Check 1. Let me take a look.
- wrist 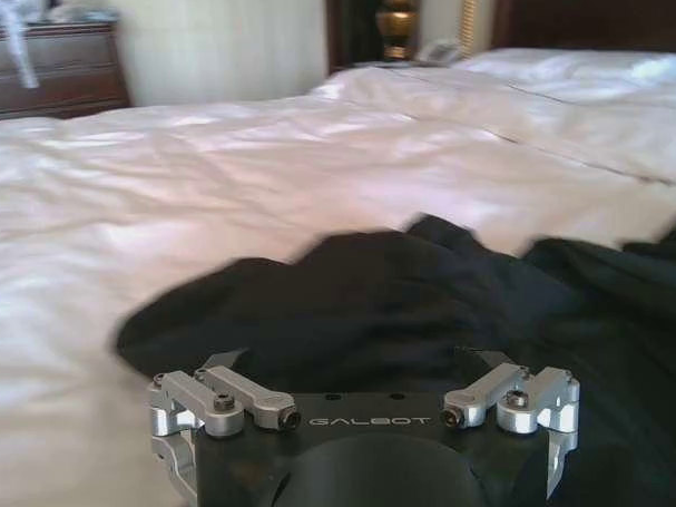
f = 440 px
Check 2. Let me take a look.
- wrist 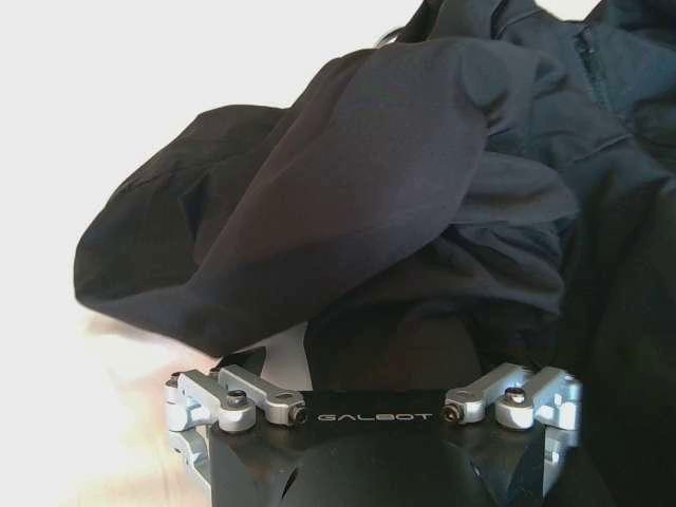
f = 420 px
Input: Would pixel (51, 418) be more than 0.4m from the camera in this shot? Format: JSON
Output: {"estimate": false}
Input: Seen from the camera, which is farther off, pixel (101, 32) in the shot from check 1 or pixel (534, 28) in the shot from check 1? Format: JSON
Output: {"estimate": "pixel (101, 32) in the shot from check 1"}
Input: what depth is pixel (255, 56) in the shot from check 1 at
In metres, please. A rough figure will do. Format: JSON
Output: {"estimate_m": 3.4}
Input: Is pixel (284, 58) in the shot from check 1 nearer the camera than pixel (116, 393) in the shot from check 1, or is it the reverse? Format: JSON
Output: {"estimate": "pixel (116, 393) in the shot from check 1"}
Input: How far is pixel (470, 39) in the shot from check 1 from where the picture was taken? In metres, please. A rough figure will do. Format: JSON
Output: {"estimate_m": 2.3}
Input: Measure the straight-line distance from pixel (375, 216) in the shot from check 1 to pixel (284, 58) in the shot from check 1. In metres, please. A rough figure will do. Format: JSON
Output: {"estimate_m": 3.3}
